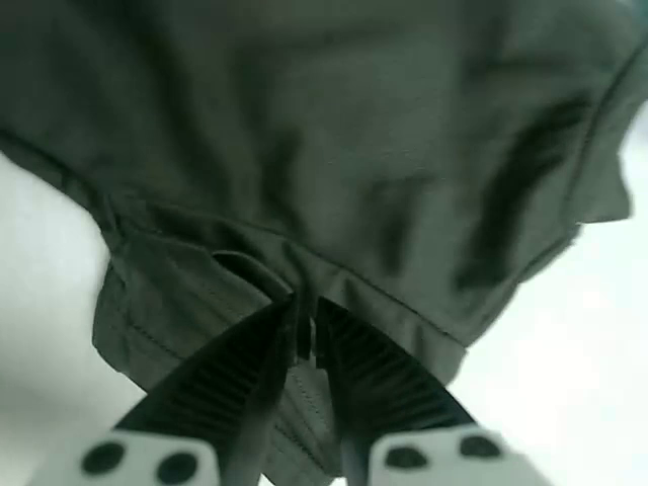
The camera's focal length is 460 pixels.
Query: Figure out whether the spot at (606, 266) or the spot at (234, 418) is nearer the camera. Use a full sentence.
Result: Between the spot at (234, 418) and the spot at (606, 266), the one that comes first in depth is the spot at (234, 418).
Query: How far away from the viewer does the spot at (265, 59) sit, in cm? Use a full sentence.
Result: In this image, the depth of the spot at (265, 59) is roughly 16.0 centimetres.
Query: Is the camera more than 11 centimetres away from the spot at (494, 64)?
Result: yes
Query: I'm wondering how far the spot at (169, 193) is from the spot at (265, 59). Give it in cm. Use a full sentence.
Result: The straight-line distance between the spot at (265, 59) and the spot at (169, 193) is 5.8 centimetres.
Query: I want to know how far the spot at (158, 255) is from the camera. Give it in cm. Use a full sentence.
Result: Measured from the camera, the spot at (158, 255) is 16.4 centimetres away.
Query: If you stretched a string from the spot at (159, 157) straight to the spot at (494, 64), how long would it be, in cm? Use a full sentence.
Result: The real-world distance between the spot at (159, 157) and the spot at (494, 64) is approximately 12.5 centimetres.
